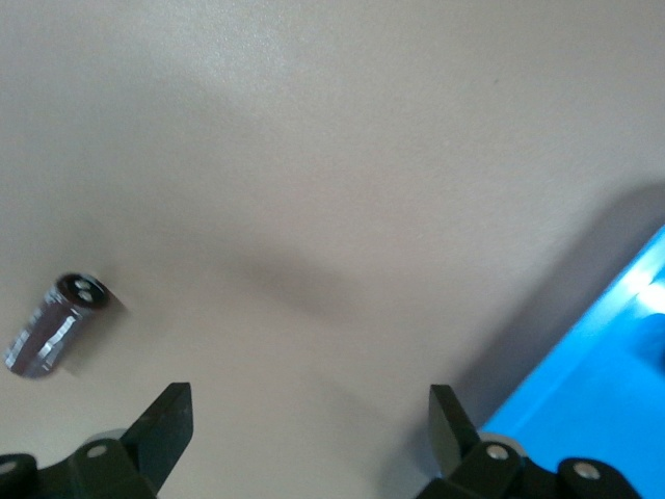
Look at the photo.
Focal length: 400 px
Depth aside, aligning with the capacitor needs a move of 0.147 m to the left and 0.018 m up.
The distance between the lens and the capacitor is 0.226 m.
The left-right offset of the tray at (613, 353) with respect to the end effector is 0.170 m to the right.
